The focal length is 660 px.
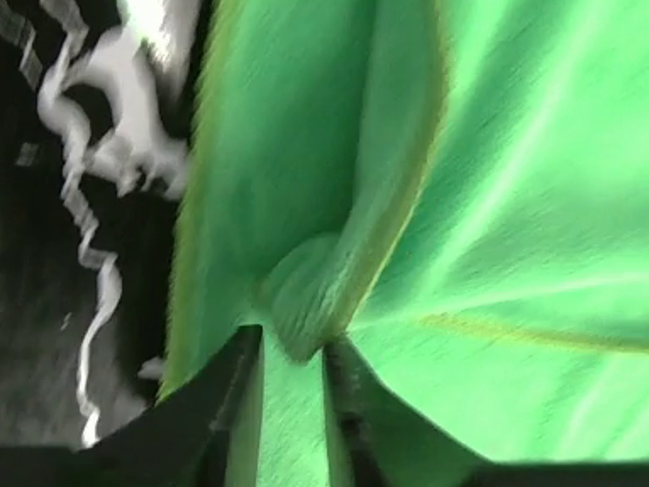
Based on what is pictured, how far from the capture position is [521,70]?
0.14 meters

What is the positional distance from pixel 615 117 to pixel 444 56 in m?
0.06

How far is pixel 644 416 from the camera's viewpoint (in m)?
0.27

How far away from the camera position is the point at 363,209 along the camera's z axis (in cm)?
14.3

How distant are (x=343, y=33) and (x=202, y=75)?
29 millimetres

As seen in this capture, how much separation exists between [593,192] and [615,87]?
27mm

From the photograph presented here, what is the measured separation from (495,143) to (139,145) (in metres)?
0.07

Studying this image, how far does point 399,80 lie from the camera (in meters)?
0.13

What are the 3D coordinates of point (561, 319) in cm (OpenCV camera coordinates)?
(7.3, 2.3, 20.4)

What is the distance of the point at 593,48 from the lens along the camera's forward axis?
151 millimetres

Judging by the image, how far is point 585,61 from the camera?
0.15m

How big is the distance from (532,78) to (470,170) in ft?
0.08

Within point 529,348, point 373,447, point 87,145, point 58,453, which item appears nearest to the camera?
point 58,453

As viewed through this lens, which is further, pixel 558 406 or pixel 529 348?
pixel 558 406

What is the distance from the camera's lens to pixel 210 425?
3.37 inches

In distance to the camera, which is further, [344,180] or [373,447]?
[344,180]

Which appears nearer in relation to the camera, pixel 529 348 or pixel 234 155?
pixel 234 155

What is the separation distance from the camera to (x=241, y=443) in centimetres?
8.0

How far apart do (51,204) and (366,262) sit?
0.06m

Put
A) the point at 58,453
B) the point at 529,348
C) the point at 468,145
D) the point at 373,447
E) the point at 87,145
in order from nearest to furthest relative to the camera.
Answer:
the point at 58,453 → the point at 373,447 → the point at 87,145 → the point at 468,145 → the point at 529,348

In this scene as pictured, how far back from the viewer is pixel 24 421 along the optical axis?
14.7 centimetres

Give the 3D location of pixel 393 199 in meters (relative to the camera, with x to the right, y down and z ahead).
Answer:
(0.015, -0.009, 0.140)

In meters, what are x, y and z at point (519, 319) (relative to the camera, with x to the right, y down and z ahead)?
(0.057, 0.022, 0.195)
